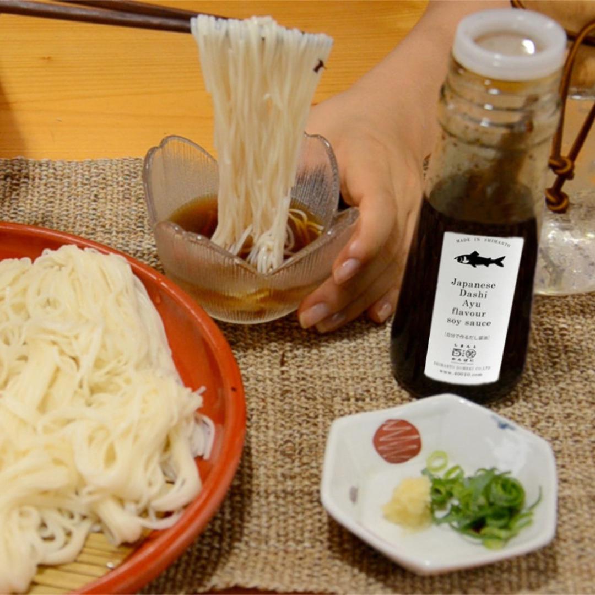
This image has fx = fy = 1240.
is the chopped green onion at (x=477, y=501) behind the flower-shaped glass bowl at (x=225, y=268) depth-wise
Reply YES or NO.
NO
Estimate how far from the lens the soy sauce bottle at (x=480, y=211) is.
51 cm.
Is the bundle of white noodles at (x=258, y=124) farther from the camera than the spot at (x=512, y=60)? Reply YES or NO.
YES
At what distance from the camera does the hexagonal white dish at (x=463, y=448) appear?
52 cm or so.
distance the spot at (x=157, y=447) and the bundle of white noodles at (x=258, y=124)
Somewhere around 16 cm.
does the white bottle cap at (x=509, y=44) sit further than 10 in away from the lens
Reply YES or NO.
YES
